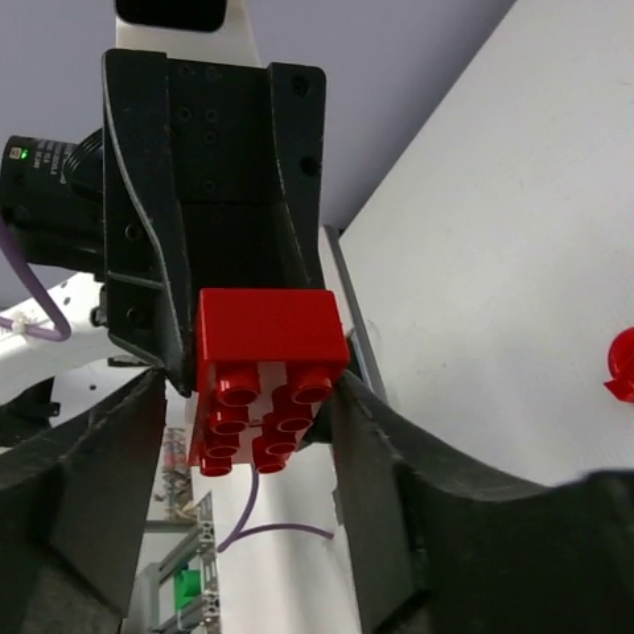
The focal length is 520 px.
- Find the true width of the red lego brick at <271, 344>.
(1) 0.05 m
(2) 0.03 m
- (2) 0.03 m
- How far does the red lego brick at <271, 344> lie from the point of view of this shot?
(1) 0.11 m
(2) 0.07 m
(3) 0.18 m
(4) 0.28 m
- (1) 0.11 m
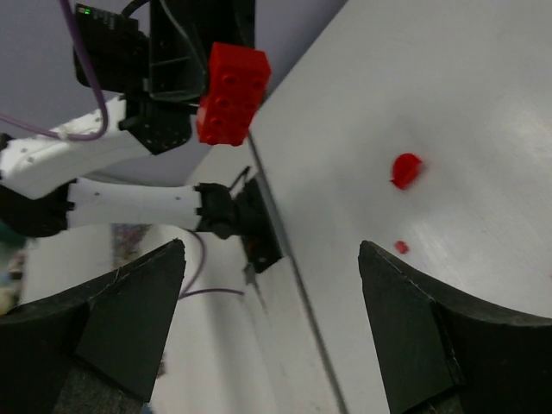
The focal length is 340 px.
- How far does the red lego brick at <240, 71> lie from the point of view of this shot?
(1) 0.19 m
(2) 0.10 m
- (1) 0.19 m
